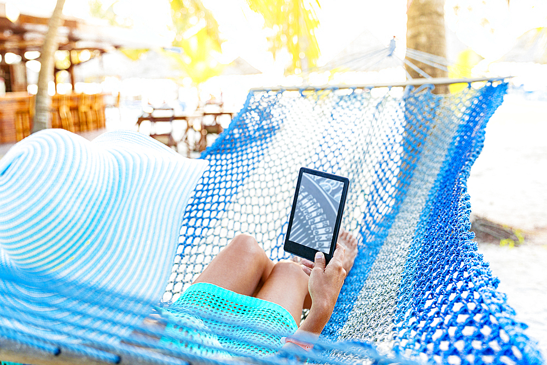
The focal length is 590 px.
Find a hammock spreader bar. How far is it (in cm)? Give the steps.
Location: (386, 85)
Opposite edges: (250, 89), (511, 76)
Size in the image = sqrt((511 - 250)^2 + (89 - 76)^2) = 261 px
Physical size: about 100.2 cm
Distance from the camera = focal length * physical size / size in the image = 590 * 100.2 / 261 = 226.5 cm
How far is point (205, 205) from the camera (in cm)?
211.4
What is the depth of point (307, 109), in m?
2.533
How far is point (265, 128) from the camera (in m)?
2.510
